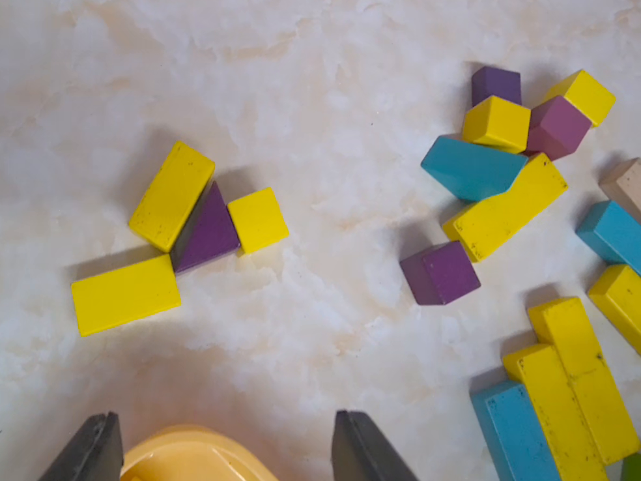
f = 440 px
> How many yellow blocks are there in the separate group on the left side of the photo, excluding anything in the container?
Three yellow blocks
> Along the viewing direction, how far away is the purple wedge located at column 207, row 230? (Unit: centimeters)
24.9 cm.
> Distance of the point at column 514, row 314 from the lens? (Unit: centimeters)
34.0 cm.
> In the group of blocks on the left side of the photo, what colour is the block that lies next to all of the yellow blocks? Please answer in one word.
Purple
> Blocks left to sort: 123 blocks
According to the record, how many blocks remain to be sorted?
123 blocks
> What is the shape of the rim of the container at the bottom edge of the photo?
The rim of the container is rounded.
